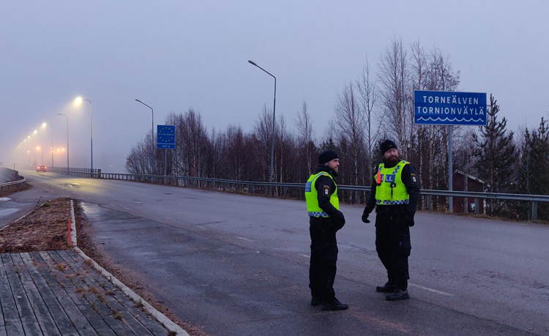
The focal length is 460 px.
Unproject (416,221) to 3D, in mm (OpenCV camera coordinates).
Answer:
(4274, 1604, 13953)

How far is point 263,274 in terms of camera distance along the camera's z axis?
295 inches

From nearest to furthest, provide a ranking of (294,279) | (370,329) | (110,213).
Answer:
1. (370,329)
2. (294,279)
3. (110,213)

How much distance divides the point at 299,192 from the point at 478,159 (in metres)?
19.6

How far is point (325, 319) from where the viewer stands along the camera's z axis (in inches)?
206

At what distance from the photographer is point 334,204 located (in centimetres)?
561

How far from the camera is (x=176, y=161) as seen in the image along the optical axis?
7519 centimetres

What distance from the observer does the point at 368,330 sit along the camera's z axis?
4.80 m

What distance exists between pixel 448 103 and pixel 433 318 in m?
15.7

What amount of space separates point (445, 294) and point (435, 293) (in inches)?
5.0

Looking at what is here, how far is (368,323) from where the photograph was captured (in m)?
5.04

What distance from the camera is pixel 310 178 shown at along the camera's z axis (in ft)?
18.6

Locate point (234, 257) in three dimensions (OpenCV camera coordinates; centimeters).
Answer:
(-77, 173, 898)

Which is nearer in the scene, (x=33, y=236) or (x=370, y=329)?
(x=370, y=329)

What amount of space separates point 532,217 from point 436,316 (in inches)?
455

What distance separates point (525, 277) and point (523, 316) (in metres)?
2.15

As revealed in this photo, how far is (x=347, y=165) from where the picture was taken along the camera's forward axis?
59594 mm

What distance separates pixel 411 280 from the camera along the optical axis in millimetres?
6918

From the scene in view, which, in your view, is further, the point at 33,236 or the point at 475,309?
the point at 33,236

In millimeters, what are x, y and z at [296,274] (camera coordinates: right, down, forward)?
(346, 1712, 7445)

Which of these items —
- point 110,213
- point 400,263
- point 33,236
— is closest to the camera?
point 400,263

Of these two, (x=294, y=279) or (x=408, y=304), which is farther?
(x=294, y=279)

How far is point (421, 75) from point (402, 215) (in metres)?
32.6
